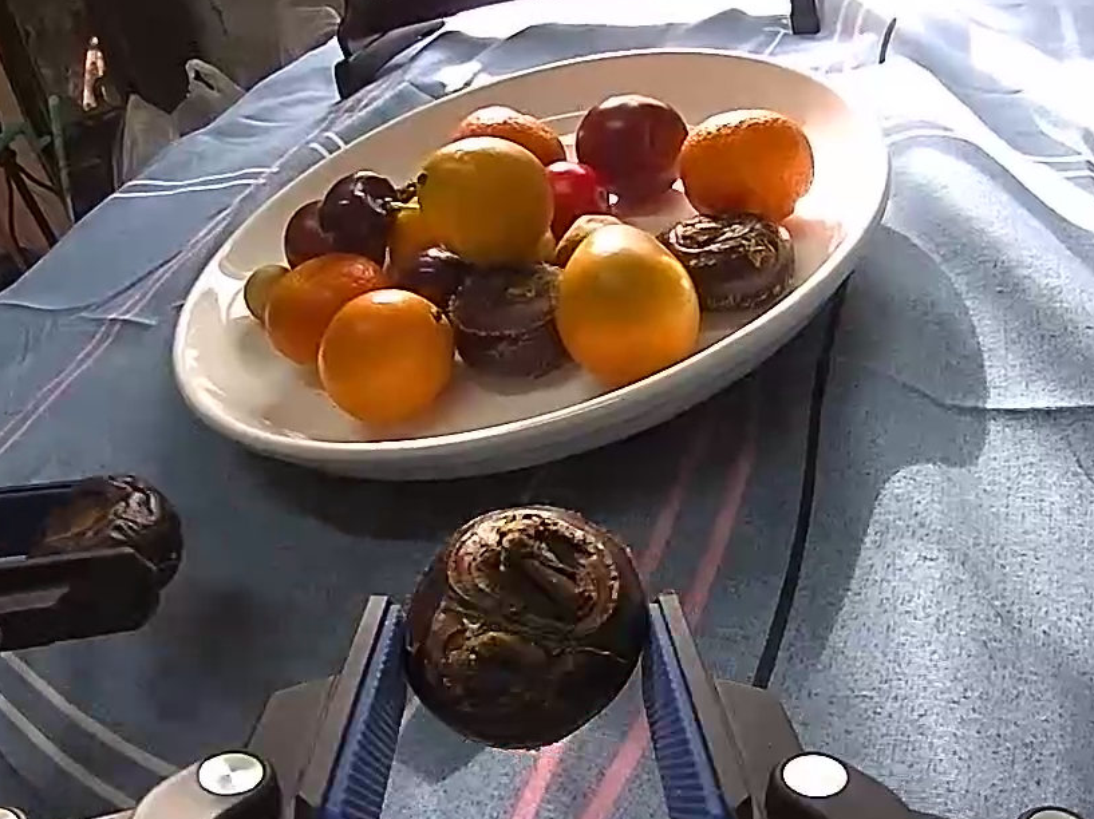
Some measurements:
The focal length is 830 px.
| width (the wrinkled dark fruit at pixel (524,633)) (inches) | 1.3 |
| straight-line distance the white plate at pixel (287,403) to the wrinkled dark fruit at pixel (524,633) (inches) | 7.1 |
